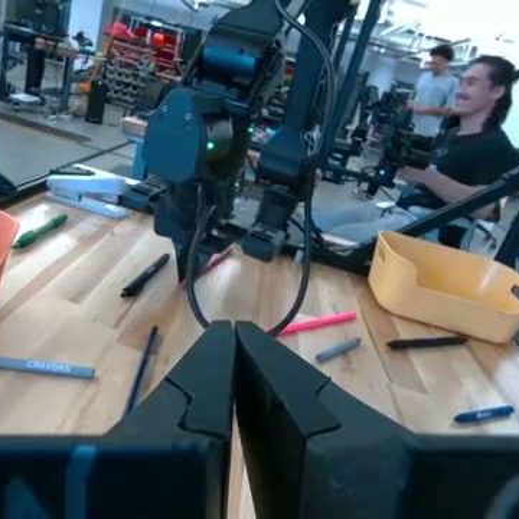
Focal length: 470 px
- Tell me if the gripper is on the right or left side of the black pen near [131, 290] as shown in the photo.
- Right.
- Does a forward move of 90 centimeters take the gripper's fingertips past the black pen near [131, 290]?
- Yes.
